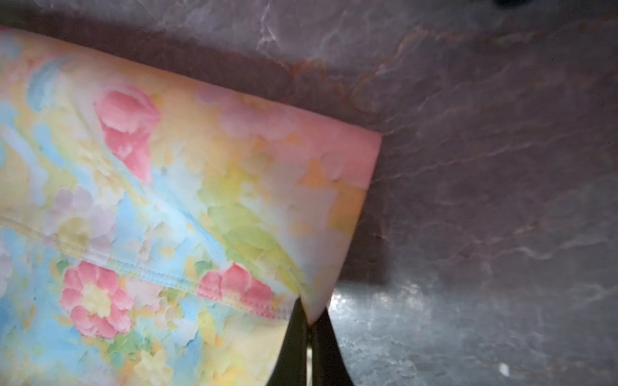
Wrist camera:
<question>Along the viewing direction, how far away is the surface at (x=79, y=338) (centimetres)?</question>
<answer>about 12.4 cm</answer>
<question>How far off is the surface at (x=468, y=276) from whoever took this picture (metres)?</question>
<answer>about 0.099 m</answer>
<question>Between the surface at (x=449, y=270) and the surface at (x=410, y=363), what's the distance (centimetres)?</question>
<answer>about 5.0 cm</answer>
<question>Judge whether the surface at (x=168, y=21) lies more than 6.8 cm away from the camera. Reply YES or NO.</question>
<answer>YES</answer>
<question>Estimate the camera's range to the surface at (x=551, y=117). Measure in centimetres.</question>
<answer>about 8.5 cm</answer>
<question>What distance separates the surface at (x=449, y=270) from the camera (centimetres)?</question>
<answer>about 10.0 cm</answer>
